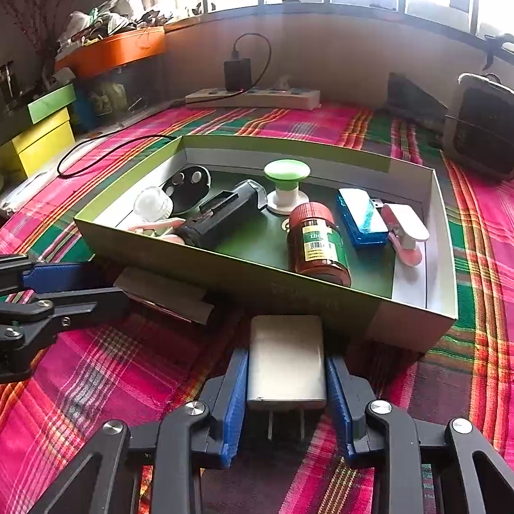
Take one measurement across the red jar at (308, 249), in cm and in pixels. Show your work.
Physical span: about 2.8 cm
Edges: (288, 255), (341, 241)
Span in the image = sqrt((341 - 288)^2 + (255 - 241)^2) = 55 px
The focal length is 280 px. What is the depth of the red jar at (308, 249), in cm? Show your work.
Depth = focal length * physical span / span in the image = 280 * 2.8 / 55 = 14.3 cm
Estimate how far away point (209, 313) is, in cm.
13.6
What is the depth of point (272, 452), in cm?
10.3
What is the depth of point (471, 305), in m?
0.148
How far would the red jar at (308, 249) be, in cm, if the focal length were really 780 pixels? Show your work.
Depth = focal length * physical span / span in the image = 780 * 2.8 / 55 = 39.7 cm
